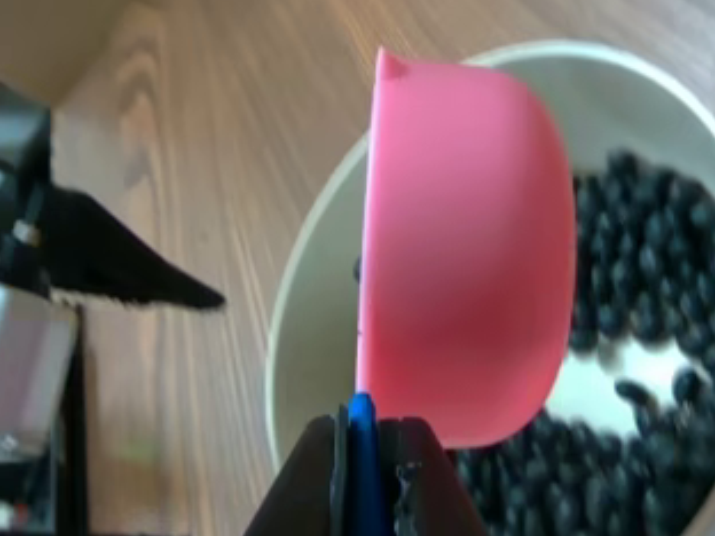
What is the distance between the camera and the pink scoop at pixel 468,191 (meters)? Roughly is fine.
0.12
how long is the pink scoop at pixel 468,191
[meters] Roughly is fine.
0.06
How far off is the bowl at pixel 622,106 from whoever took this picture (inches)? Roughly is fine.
9
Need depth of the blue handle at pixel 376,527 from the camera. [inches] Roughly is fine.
3
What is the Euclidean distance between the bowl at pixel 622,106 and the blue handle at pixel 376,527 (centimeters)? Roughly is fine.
18
